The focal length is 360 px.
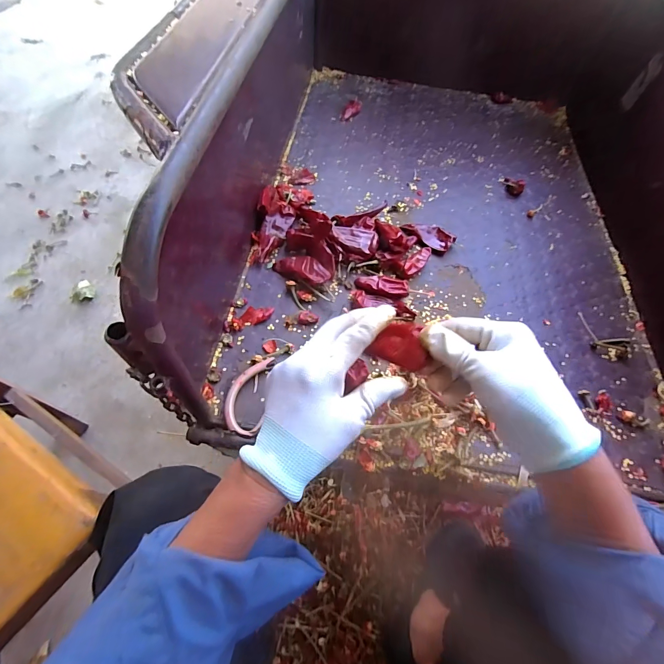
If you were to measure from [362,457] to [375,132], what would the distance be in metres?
0.581

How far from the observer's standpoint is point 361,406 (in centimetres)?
27.3

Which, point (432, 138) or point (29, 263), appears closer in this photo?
point (432, 138)

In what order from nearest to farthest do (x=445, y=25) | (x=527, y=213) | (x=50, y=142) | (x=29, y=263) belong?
(x=527, y=213) → (x=445, y=25) → (x=29, y=263) → (x=50, y=142)

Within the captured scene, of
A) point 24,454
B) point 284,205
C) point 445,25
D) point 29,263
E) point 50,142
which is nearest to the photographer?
point 24,454

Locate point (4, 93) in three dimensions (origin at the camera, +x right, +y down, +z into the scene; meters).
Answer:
(-1.183, -0.861, 1.293)

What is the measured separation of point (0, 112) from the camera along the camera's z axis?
1229 mm

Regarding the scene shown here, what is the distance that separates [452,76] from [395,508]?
0.920 metres

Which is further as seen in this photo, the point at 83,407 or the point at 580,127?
the point at 83,407

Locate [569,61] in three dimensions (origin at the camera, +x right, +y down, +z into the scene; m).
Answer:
(0.455, -0.518, 0.684)

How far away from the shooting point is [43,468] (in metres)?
0.338

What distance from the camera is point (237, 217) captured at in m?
0.553

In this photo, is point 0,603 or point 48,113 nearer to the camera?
point 0,603

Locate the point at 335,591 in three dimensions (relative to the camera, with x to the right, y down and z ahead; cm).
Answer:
(0.6, 42.5, 58.6)

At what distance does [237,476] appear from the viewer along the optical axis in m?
0.263

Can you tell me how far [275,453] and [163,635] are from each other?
0.127 meters

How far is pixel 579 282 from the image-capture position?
0.506 meters

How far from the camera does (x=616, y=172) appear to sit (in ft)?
1.869

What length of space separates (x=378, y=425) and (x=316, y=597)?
40.5 cm

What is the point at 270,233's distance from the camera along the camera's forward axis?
493mm

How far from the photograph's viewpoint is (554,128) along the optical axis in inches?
27.86

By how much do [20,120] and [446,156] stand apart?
1.443 meters

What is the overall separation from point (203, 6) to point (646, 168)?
0.602m
